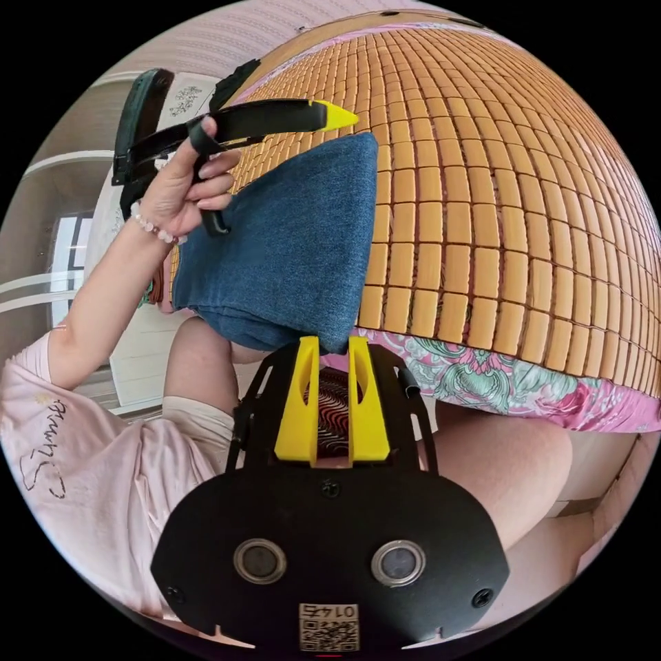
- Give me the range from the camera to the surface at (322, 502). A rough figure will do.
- about 4 cm
